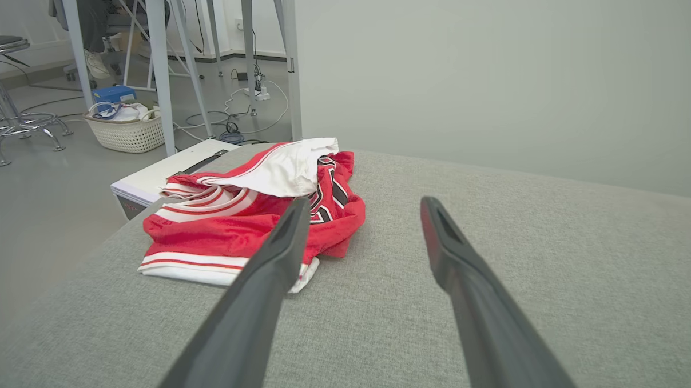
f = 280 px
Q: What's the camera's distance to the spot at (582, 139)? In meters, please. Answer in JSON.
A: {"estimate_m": 0.589}
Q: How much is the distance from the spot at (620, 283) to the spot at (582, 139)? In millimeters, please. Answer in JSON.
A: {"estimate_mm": 482}
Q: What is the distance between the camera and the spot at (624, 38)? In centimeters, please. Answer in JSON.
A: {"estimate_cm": 47.4}
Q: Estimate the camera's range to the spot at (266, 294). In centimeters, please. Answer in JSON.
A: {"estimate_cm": 7.1}
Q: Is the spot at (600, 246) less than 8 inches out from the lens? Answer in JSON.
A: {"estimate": false}
